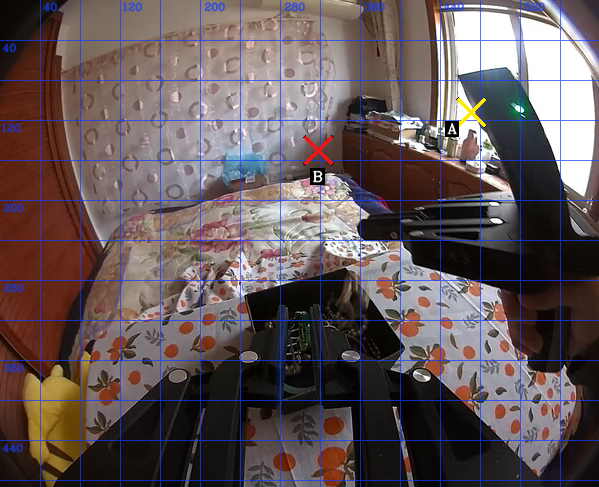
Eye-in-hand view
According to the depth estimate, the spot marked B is 197.3cm from the camera.
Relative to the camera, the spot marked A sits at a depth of 116.9cm.
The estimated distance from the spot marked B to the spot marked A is 145.1cm.
